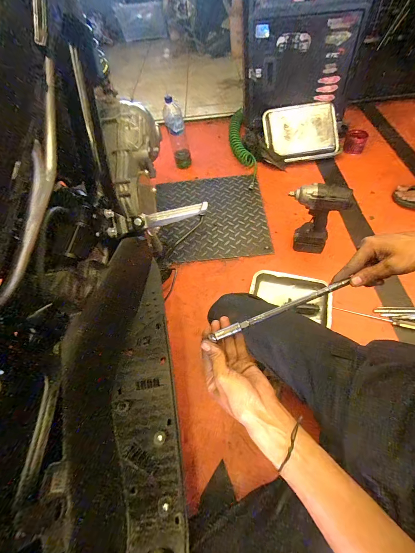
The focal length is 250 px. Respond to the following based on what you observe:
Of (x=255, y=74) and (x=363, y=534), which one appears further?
(x=255, y=74)

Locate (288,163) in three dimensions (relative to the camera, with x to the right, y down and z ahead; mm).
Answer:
(393, -545, 1159)

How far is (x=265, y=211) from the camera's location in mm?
1025

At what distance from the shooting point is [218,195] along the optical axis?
1.115m

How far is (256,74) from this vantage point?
1.087 metres

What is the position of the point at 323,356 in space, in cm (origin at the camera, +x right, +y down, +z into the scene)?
(21.9, 15.0, 45.4)

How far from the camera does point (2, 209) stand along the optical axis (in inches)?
15.25

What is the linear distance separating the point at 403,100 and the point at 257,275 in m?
1.672

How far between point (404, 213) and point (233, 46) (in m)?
2.042

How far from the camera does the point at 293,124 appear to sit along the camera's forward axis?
1.108 m

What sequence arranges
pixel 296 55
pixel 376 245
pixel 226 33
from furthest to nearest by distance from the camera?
pixel 226 33, pixel 296 55, pixel 376 245

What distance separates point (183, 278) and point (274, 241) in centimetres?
37.3

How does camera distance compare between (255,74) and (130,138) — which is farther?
(255,74)

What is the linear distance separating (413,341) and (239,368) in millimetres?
655

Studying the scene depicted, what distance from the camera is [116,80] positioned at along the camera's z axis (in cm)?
168.1

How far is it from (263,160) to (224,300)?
870 millimetres

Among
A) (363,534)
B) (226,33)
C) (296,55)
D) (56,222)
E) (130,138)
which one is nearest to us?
(363,534)

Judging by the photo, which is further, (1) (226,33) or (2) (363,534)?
(1) (226,33)

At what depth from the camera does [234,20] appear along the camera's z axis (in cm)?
180.3

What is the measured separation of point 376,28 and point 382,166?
0.617 m

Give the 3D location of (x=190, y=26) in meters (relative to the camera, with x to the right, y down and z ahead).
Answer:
(-0.127, -2.088, 2.053)

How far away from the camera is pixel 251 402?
302 millimetres

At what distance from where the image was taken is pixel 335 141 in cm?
112.3
